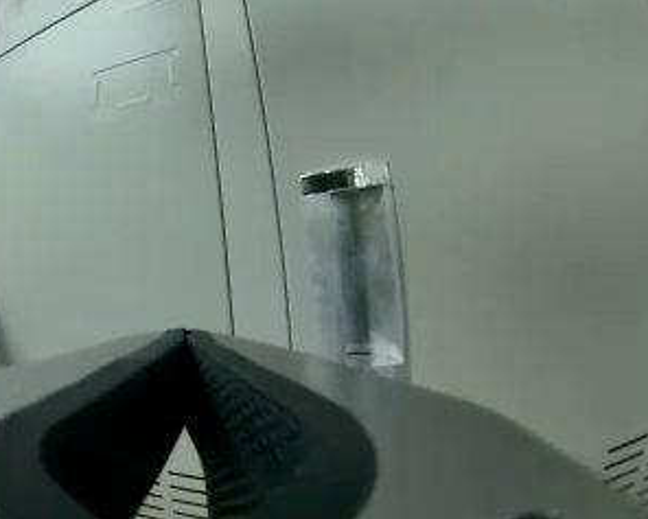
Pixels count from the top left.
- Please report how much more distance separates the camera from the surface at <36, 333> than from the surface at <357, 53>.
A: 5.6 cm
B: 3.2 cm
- B
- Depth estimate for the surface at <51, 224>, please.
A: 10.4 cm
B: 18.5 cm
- B
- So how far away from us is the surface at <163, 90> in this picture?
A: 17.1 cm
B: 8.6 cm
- A
